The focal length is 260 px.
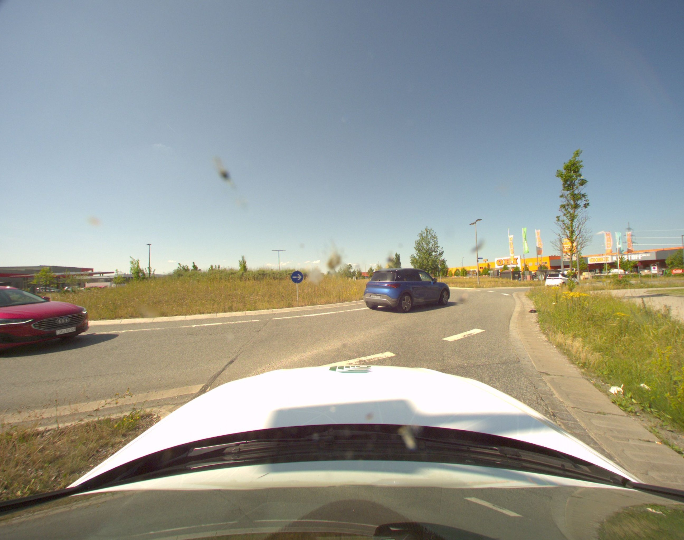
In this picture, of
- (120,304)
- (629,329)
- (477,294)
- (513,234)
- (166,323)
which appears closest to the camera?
(629,329)

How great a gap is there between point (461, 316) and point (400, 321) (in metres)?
2.15

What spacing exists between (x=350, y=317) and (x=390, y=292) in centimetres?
166

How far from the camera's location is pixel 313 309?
10428 mm

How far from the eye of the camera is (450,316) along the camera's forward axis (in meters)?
8.08

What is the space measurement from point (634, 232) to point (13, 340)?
8155 cm

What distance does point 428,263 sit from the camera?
162 feet

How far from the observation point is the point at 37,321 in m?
5.93

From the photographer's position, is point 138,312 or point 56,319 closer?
point 56,319

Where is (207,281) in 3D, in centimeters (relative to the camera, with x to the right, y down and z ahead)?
(-855, 79, 1574)

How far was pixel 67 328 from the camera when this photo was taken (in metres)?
6.31

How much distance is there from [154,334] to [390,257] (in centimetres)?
7213

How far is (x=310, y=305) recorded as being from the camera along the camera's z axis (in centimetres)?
1126

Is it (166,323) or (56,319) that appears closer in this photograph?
(56,319)

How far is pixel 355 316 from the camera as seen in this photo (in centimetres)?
865

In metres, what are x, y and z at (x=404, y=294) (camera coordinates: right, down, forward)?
(2.12, 0.94, 9.40)

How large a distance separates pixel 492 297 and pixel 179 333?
14.4 m

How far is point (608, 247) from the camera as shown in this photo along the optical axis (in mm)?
51437

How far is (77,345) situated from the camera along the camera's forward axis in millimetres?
6004

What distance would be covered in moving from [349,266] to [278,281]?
59.3m

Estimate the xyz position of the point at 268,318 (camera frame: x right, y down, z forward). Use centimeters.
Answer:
(-271, 170, 882)

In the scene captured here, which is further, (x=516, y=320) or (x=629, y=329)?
(x=516, y=320)

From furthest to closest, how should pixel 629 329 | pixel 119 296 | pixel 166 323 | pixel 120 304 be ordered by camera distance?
pixel 119 296 → pixel 120 304 → pixel 166 323 → pixel 629 329
